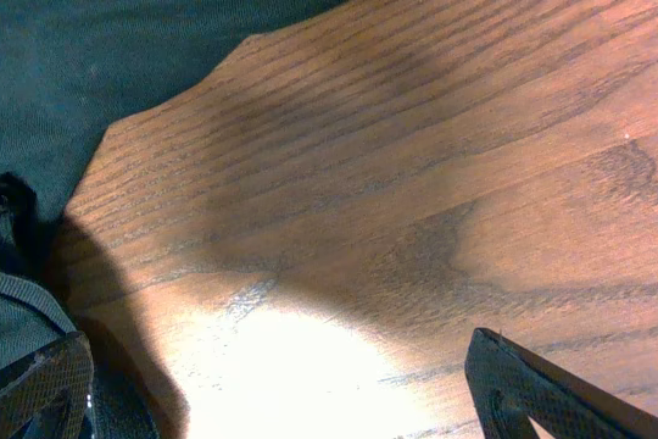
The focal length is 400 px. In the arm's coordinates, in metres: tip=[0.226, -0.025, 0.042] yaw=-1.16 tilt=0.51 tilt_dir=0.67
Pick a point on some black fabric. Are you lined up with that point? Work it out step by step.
Black fabric: pixel (20, 72)
Where the gripper would land: (296, 319)
Gap right in the picture ≈ -0.118 m
Gap up in the picture ≈ 0.100 m
Picture right, in the arm's axes = (cos(yaw), sin(yaw)) = (cos(-1.16), sin(-1.16)) = (0.399, -0.917)
Picture up, in the arm's axes = (-sin(yaw), cos(yaw)) = (0.917, 0.399)
Move = gap right × picture right + gap up × picture up = -0.118 × (0.399, -0.917) + 0.100 × (0.917, 0.399) = (0.045, 0.148) m
Target = tip + move = (0.226, -0.025) + (0.045, 0.148) = (0.271, 0.123) m
Distance to move = √(0.045² + 0.148²) = 0.155 m
Lined up (within 0.02 m)? 0.155 ≥ 0.02, so no
